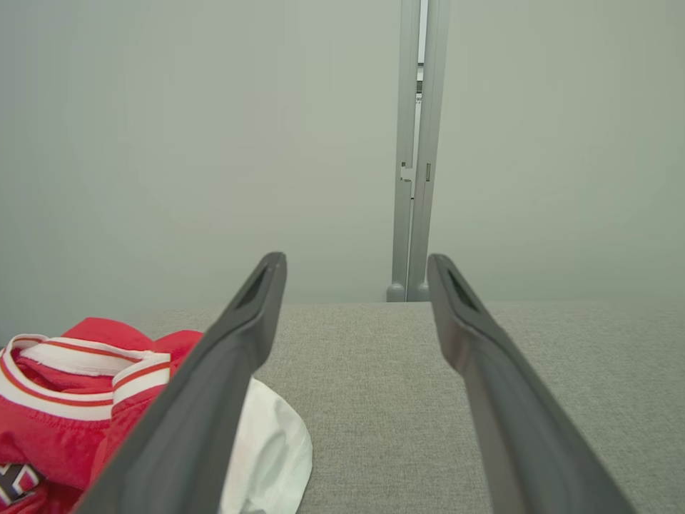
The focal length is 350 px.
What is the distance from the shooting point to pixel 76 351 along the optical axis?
0.790 ft

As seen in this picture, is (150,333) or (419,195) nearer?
(150,333)

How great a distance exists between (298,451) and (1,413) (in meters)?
0.177

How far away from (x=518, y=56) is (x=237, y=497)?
2.387 ft

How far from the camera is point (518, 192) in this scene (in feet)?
2.244

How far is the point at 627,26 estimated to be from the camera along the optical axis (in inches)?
22.24

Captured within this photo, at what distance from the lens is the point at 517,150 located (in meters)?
0.653

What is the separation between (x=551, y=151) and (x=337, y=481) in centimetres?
67.9

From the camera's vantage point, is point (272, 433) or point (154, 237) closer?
point (272, 433)

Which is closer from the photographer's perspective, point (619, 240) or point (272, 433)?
point (272, 433)

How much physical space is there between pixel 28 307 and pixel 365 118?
88.1 centimetres

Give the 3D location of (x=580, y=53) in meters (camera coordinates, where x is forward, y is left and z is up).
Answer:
(0.585, -0.422, 0.360)

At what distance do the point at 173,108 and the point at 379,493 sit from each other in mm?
680

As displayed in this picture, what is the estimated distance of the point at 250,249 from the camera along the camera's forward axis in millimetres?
741

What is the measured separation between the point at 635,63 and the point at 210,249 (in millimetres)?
885

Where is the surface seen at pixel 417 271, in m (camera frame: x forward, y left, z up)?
(0.756, -0.164, -0.030)

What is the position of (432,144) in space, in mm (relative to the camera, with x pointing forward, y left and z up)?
(651, -171, 215)

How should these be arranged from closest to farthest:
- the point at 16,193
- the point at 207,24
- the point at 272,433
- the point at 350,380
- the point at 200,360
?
the point at 200,360 → the point at 272,433 → the point at 350,380 → the point at 207,24 → the point at 16,193

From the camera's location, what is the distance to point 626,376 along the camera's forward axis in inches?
12.35

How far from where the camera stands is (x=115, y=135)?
652mm

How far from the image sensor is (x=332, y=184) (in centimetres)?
68.5

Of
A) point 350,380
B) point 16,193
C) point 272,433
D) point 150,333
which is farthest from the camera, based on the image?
point 16,193

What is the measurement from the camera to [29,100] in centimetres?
62.6
